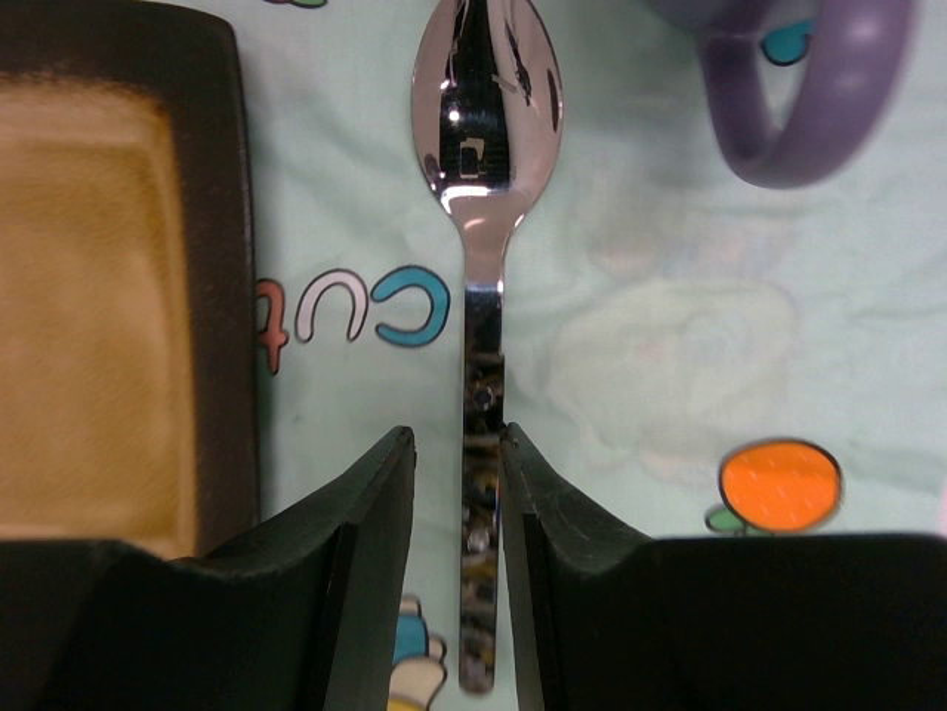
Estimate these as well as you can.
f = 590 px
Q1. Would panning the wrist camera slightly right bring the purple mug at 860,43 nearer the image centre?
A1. Yes

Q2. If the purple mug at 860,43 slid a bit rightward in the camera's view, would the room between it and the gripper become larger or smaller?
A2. Larger

